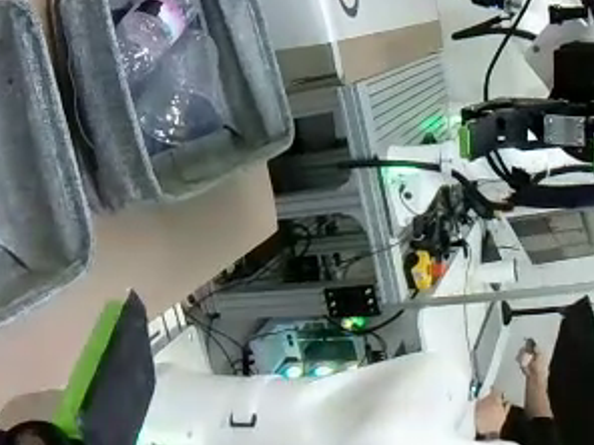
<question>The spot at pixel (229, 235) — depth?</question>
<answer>0.89 m.</answer>
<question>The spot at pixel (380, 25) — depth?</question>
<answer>2.01 m.</answer>
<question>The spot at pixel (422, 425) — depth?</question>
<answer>0.72 m.</answer>
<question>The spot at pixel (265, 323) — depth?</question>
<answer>2.57 m.</answer>
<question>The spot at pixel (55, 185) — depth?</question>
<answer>0.54 m.</answer>
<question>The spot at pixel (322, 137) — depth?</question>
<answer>2.40 m.</answer>
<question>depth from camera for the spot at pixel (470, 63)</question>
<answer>2.79 m.</answer>
